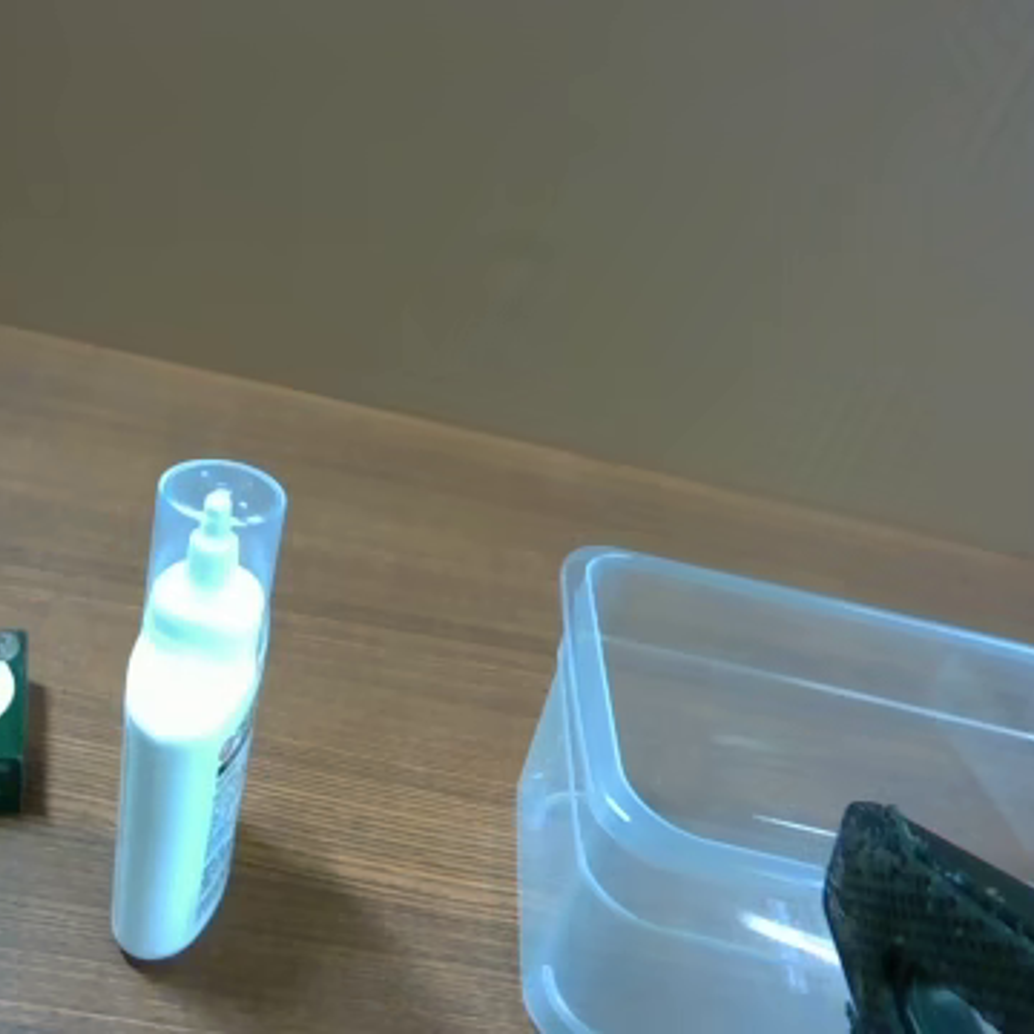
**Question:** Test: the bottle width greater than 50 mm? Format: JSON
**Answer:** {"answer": false}

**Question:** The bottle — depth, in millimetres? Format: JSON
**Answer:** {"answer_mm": 212}

